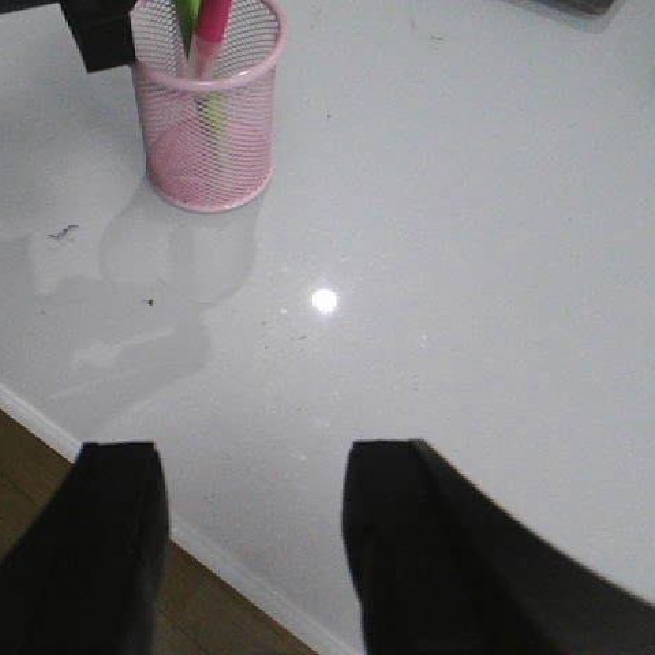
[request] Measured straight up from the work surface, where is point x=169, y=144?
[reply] About 0.052 metres
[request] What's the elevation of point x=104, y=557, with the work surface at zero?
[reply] About 0.234 metres
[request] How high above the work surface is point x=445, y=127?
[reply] About 0.000 metres
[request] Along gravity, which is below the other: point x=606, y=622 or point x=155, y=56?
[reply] Point x=155, y=56
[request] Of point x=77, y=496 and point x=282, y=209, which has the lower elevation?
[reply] Point x=282, y=209
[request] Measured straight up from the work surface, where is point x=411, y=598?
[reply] About 0.236 metres
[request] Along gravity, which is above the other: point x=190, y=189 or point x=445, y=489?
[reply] Point x=445, y=489
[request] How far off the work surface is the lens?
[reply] About 0.319 metres
